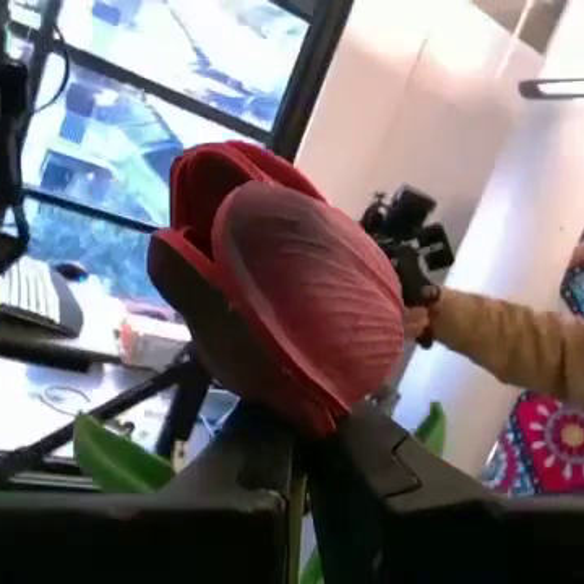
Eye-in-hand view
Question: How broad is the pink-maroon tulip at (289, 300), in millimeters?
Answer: 35 millimeters

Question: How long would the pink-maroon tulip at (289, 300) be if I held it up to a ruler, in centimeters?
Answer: Probably 5.2 centimeters.

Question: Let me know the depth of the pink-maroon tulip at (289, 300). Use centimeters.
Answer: The camera is 8.5 centimeters from the pink-maroon tulip at (289, 300).

